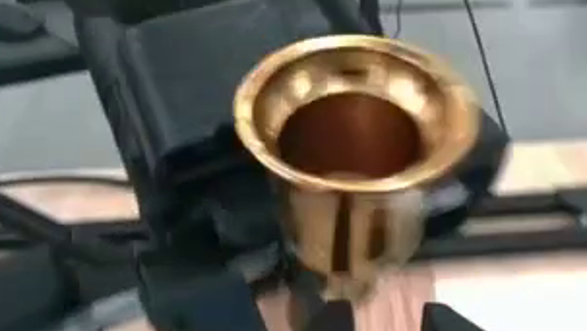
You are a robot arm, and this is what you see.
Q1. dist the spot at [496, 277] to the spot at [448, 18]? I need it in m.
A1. 2.41 metres

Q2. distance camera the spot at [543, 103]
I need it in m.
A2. 2.29 metres

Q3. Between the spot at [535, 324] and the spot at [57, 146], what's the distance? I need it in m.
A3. 2.06 metres

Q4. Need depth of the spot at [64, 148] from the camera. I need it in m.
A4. 2.17 metres

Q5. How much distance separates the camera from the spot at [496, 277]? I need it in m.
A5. 0.59 metres

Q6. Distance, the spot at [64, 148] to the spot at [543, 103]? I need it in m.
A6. 1.70 metres

